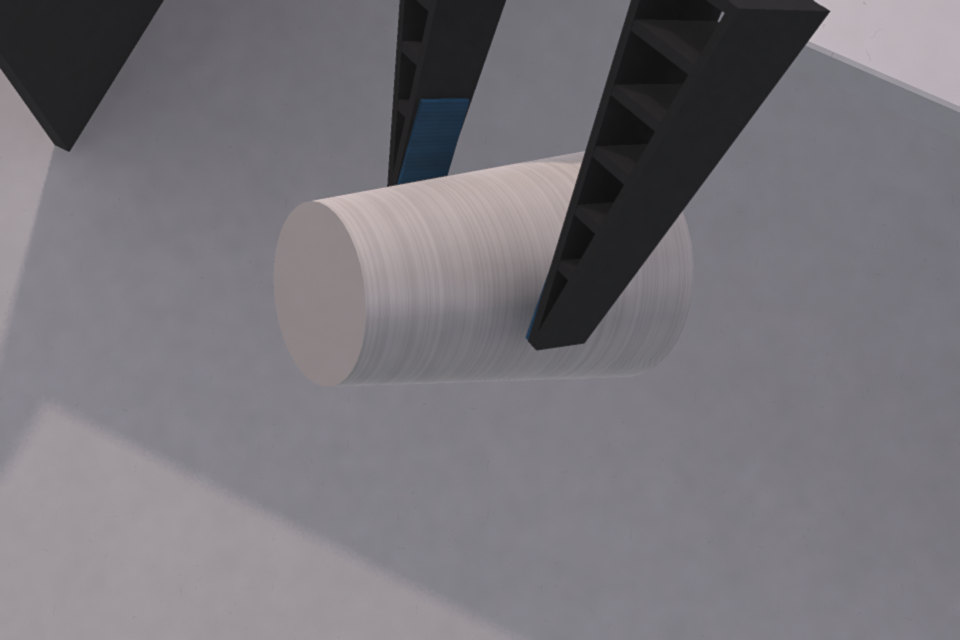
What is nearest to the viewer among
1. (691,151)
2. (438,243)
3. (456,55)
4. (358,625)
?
(691,151)

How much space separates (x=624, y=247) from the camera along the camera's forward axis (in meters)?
0.355

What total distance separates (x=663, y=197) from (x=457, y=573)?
122.0 centimetres

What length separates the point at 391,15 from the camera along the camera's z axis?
5.620 ft

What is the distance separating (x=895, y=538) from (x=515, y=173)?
1.244 metres

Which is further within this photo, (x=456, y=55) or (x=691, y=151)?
(x=456, y=55)

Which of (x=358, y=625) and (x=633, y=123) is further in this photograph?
(x=358, y=625)

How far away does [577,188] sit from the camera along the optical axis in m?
0.352

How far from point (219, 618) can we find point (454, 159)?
1.888ft

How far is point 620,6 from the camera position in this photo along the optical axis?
1716 millimetres

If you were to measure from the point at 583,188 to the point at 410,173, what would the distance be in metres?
0.085

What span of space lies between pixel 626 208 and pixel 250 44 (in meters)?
1.427

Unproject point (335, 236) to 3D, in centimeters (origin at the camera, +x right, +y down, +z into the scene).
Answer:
(-3.7, -2.1, 36.9)

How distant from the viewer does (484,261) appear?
0.378 metres

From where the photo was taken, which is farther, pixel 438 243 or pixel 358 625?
pixel 358 625

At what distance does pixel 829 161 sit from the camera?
65.33 inches

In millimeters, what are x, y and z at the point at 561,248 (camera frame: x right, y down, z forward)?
(20, -18, 361)

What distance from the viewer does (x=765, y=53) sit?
0.316m

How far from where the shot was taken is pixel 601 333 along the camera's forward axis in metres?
0.403

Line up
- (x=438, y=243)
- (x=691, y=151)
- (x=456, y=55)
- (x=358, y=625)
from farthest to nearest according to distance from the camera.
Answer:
1. (x=358, y=625)
2. (x=456, y=55)
3. (x=438, y=243)
4. (x=691, y=151)

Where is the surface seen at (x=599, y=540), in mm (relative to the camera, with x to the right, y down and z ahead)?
(128, 235, 1535)

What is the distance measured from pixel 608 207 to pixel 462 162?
1.312 m

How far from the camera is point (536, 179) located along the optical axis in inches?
15.79
